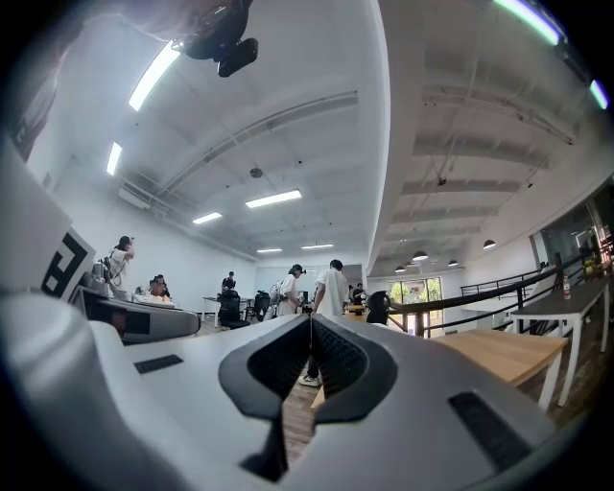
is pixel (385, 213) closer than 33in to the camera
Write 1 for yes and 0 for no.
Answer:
0
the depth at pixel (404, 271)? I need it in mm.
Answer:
About 6234mm
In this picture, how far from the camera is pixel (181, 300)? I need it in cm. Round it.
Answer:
About 393cm
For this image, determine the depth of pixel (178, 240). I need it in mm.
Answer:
About 4329mm
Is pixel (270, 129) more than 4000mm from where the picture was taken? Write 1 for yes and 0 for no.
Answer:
0
